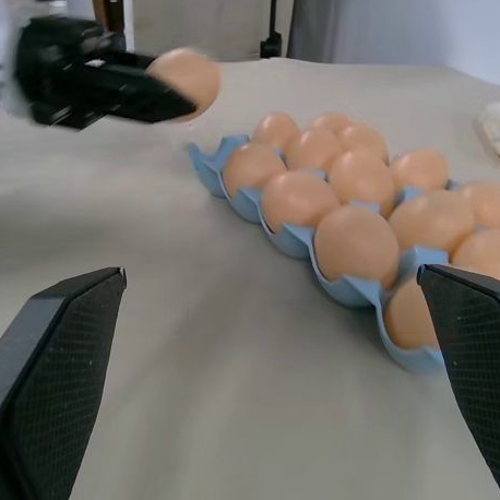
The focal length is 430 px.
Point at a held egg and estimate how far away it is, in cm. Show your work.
Pixel: (185, 76)
Endpoints: (174, 50), (204, 110)
Size in pixels = √((204 − 174)² + (110 − 50)²) = 67 px
True size ≈ 3.8 cm
Depth = focal length × true size ÷ size in pixels = 430 × 3.8 ÷ 67 = 24.4 cm
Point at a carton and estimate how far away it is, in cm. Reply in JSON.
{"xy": [212, 166], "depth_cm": 28.9}
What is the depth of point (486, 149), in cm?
46.0
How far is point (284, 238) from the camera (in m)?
0.240
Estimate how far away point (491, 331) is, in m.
0.075
